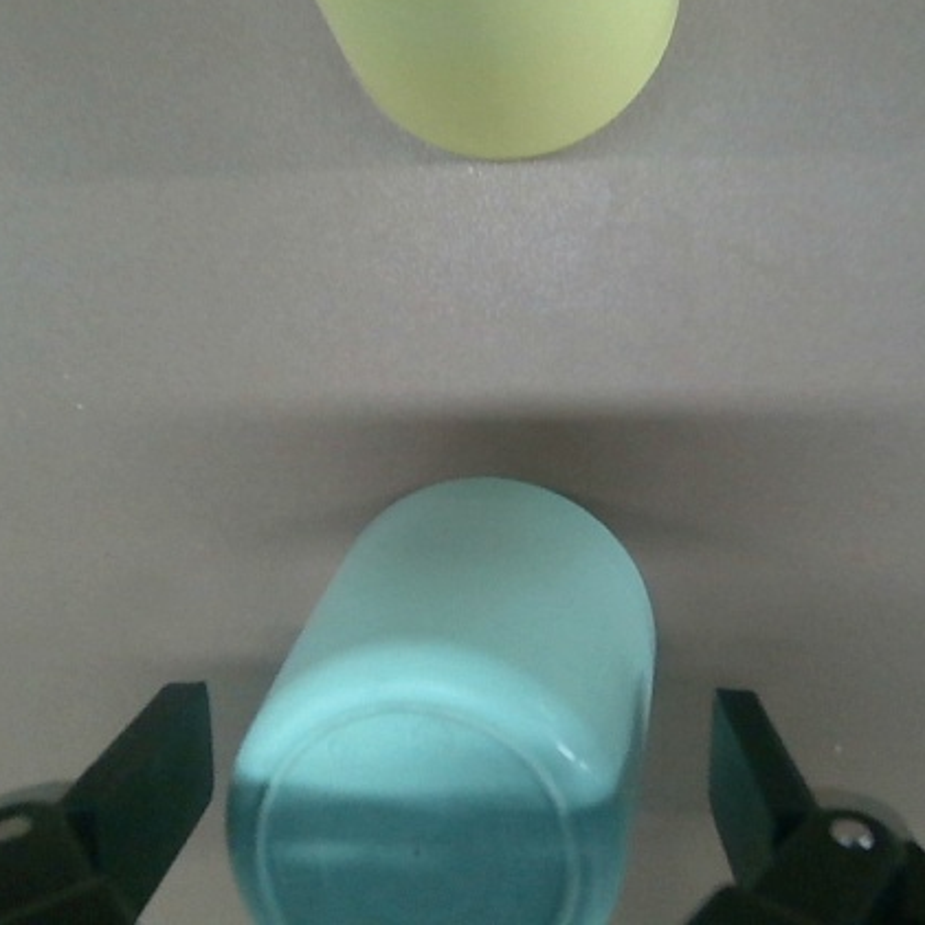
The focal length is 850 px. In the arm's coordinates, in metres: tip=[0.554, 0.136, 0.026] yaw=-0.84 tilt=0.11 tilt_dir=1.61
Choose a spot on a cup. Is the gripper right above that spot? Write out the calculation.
Cup: pixel (458, 728)
Spot straight below the gripper: (470, 710)
Error right in the picture ~ 0.006 m
Error up in the picture ~ 0.020 m (as if seen from straight overhead; perspective puts the point's pixel below the landing spot)
Picture right, in the arm's axes = (cos(yaw), sin(yaw)) = (cos(-0.84), sin(-0.84)) = (0.667, -0.745)
Picture up, in the arm's axes = (-sin(yaw), cos(yaw)) = (0.745, 0.667)
Move = error right * picture right + error up * picture up = 0.006 * (0.667, -0.745) + 0.020 * (0.745, 0.667) = (0.019, 0.009) m
New position = tip + move = (0.554, 0.136) + (0.019, 0.009) = (0.573, 0.145) m
Length of the move = sqrt(0.019**2 + 0.009**2) = 0.021 m
Lined up (within 0.02 m)? 0.021 >= 0.02, so no
